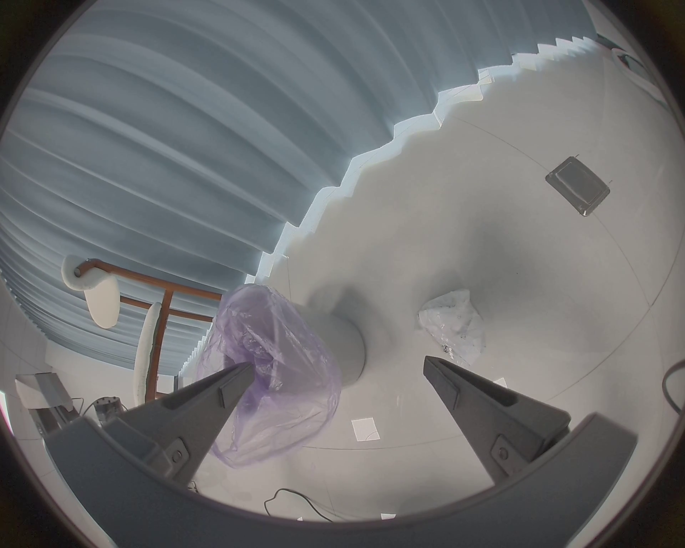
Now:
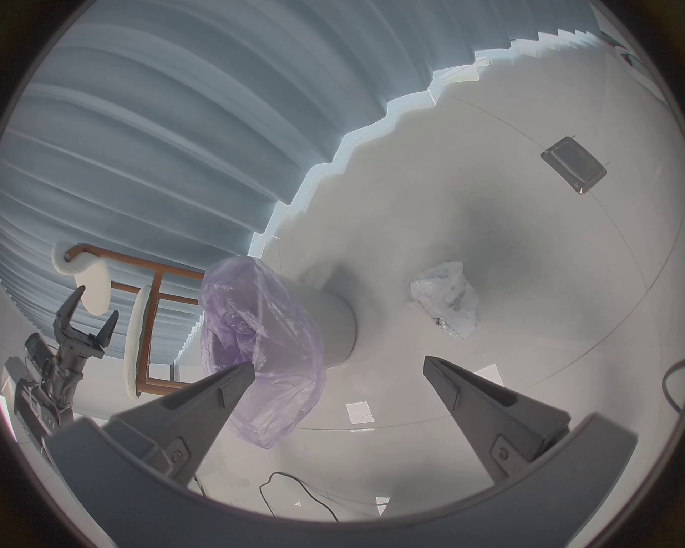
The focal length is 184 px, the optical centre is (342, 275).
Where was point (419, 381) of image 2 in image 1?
[426, 405]
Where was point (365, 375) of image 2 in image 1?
[374, 397]
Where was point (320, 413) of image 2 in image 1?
[329, 433]
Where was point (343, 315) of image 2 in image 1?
[353, 340]
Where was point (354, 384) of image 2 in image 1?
[363, 406]
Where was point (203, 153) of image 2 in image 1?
[214, 175]
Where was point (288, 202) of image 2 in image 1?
[297, 224]
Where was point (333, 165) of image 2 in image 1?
[341, 188]
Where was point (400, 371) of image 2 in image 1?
[409, 394]
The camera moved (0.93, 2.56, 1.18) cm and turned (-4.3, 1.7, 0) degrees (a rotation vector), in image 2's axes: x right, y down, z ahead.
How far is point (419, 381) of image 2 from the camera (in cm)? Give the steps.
Match in image 1: (426, 405)
Lens distortion: too large to triangulate
Depth by eye ~ 28.8 cm
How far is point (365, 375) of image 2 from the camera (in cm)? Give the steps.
Match in image 1: (374, 397)
Lens distortion: too large to triangulate
Depth by eye ~ 35.7 cm
